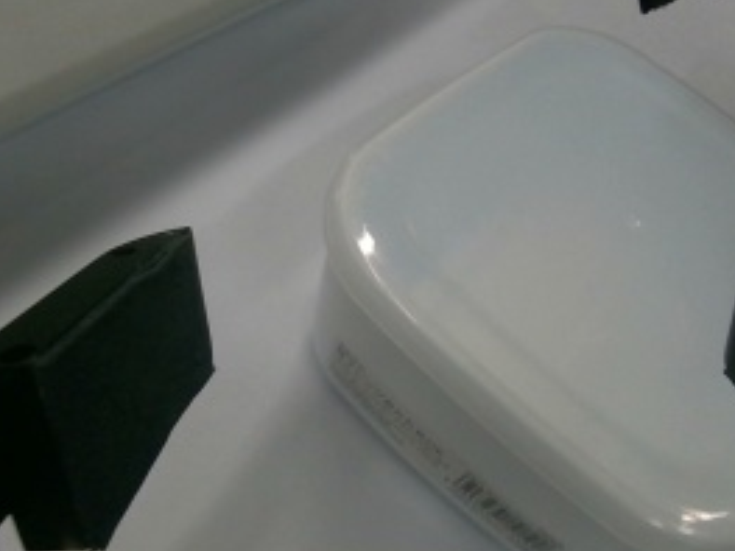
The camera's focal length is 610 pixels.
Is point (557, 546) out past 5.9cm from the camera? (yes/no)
yes
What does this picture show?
It shows a white plastic container with rounded corners on a pale surface, with dark gripper fingers at the edges of the view.
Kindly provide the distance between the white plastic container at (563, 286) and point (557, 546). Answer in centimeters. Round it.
approximately 6cm
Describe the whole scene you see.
A white, lidded plastic box with rounded corners sits on a plain whitish surface, with small printed text and a barcode along its side. Your dark gripper fingers reach in from the left and right edges. A soft shadow and a pale band cross the upper left.
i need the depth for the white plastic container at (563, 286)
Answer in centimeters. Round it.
approximately 13cm
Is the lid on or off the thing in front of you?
The lid is on.
